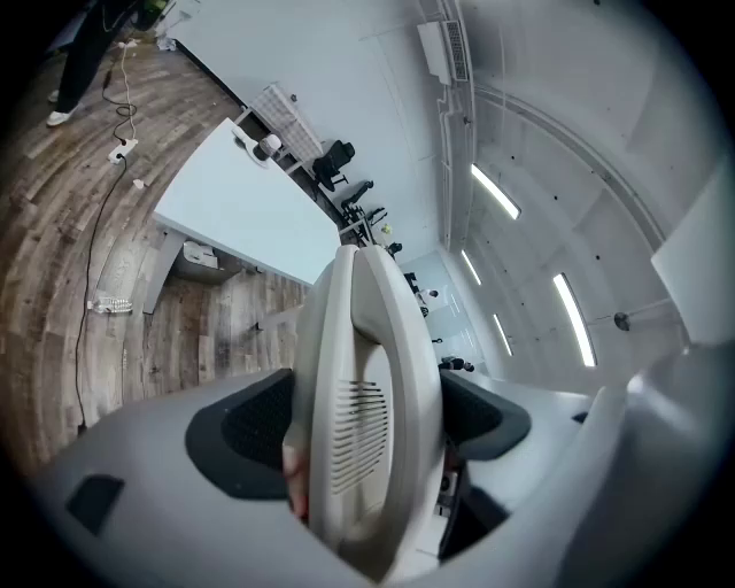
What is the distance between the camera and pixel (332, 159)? roughly 258.8 cm
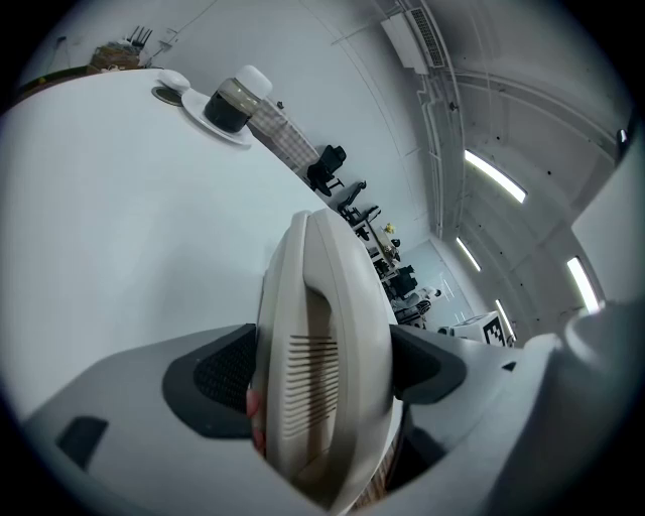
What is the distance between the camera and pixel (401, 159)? roughly 291.9 cm
